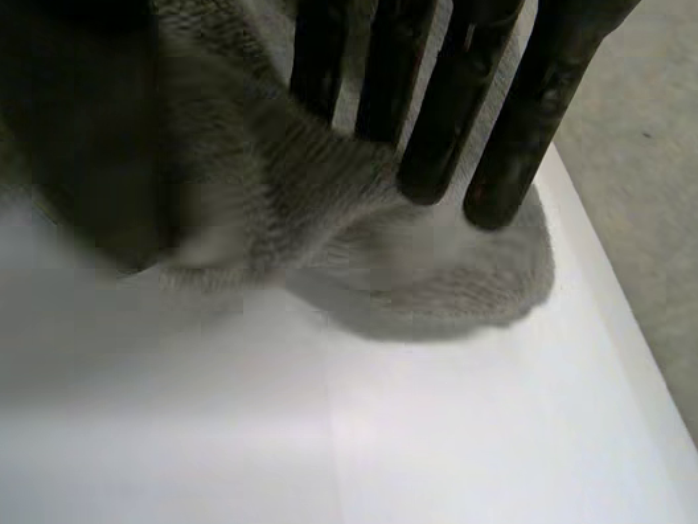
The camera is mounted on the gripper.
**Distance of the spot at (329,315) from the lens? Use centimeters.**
The depth is 32.7 centimeters.

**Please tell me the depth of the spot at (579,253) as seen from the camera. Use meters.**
Looks like 0.586 meters.

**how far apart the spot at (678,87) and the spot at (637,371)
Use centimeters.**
I'd say 35.1 centimeters.

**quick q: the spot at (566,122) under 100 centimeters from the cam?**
Yes.

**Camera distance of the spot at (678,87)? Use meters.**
The depth is 0.636 meters.

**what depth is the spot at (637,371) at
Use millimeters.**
It's roughly 540 millimeters from the lens.

